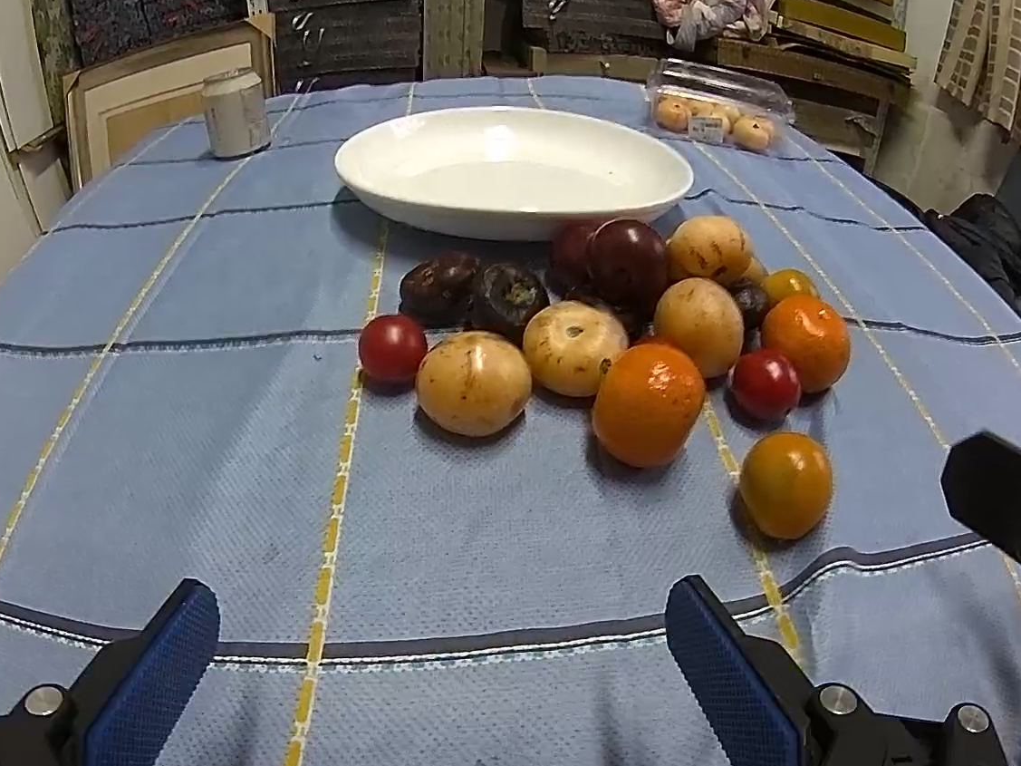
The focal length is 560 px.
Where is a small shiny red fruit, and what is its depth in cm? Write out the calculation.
Pixel: (393, 342)
Opposite edges: (393, 315), (393, 383)
Apparent size = 383 - 315 = 68 px
Actual size ≈ 3.0 cm
Depth = focal length × actual size / apparent size = 560 × 3.0 / 68 = 24.7 cm
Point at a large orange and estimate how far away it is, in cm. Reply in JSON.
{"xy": [650, 399], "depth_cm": 18.5}
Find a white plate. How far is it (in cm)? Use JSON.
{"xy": [498, 173], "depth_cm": 40.7}
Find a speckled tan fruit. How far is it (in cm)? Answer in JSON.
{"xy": [700, 316], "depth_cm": 22.0}
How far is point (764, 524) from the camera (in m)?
0.175
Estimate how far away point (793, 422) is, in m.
0.223
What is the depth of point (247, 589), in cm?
17.8
